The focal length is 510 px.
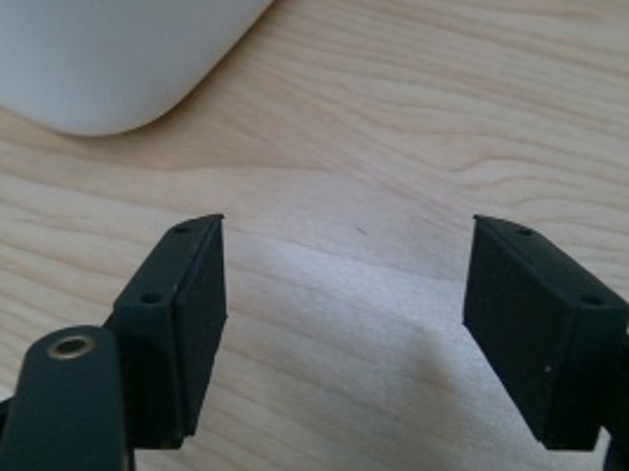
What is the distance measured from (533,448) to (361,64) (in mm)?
119

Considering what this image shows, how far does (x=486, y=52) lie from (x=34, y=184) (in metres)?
0.14

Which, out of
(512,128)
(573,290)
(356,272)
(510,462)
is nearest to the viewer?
(573,290)

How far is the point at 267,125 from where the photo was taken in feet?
0.51

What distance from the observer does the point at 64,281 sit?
132 millimetres

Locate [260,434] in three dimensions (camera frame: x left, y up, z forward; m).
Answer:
(0.012, -0.045, 0.114)

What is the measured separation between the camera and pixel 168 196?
0.470 feet

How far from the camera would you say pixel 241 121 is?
155 millimetres

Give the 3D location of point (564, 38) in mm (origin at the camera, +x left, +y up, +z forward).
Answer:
(-82, 64, 168)

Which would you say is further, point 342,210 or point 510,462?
point 342,210

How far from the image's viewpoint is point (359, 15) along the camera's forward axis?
0.575 feet

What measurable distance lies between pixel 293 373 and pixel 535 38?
133mm

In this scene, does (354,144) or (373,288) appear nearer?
(373,288)

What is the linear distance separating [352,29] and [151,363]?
13.7 cm

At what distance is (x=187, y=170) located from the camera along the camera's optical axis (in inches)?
5.80

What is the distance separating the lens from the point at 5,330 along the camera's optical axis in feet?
0.41

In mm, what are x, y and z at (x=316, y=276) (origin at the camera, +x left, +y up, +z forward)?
(-1, -11, 132)

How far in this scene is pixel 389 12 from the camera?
17.5cm

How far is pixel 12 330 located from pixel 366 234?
0.09m

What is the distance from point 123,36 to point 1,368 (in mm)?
85

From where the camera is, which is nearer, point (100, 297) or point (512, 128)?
point (100, 297)

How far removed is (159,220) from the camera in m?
0.14

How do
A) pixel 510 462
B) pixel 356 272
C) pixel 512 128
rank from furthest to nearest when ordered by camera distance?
pixel 512 128, pixel 356 272, pixel 510 462
